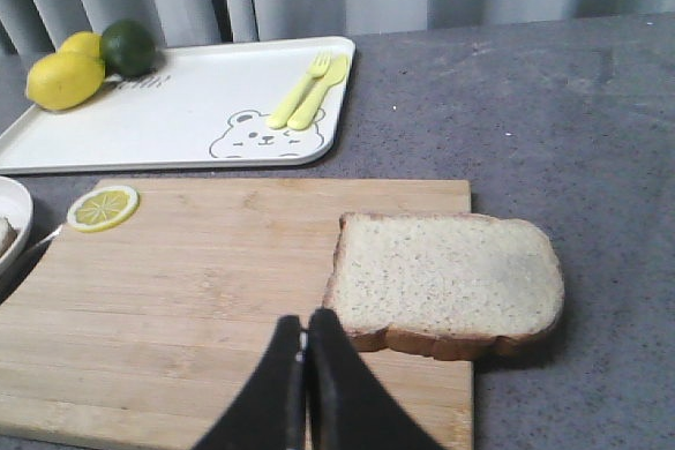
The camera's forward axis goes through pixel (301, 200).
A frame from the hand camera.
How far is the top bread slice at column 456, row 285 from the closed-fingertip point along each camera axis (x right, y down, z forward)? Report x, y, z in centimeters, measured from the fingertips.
[8.8, 1.9, 22.1]
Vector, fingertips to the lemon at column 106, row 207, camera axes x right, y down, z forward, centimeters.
[-16.7, -2.6, 36.1]
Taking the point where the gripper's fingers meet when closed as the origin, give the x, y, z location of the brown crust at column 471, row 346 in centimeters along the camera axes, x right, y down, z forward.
[8.9, 4.7, 19.3]
